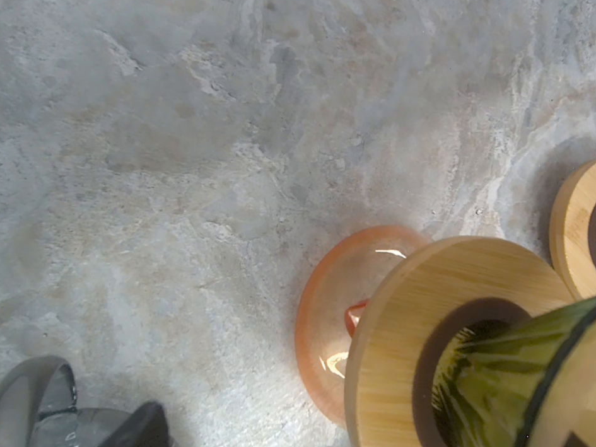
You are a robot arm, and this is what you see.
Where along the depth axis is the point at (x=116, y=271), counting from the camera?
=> approx. 218 mm
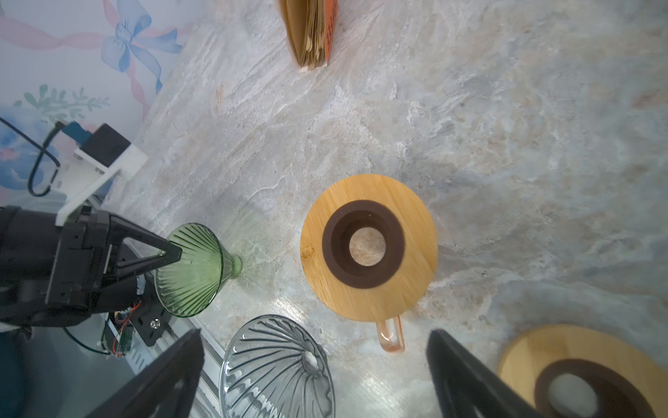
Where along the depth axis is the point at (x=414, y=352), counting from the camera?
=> approx. 227 mm
